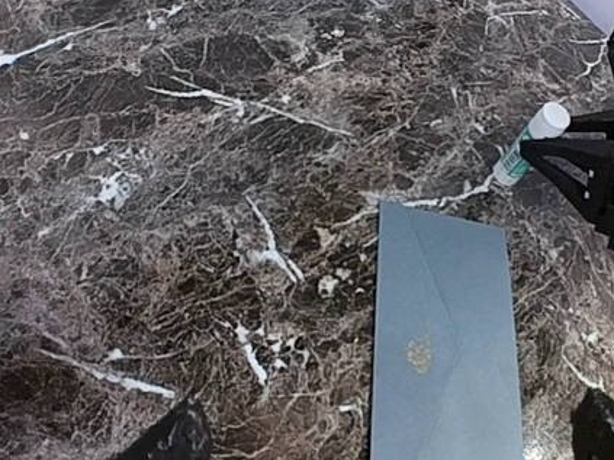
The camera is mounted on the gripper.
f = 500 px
Q1. Which way should the end effector shift to line up with the envelope at pixel (x=447, y=438), left or right?
A1. right

Q2. Is it a move to the right to line the TCP up with the glue stick at pixel (x=550, y=122)? True or false?
A2. true

Q3. The envelope at pixel (x=447, y=438) relative to the end effector axis, up/down, as seen from the wrist camera, in centimeters? Digits only. Count up as positive.
A3. -18.9

Q4. How far does the camera sit from the envelope at pixel (x=447, y=438), in centimeters? Digits only.
A4. 28.3

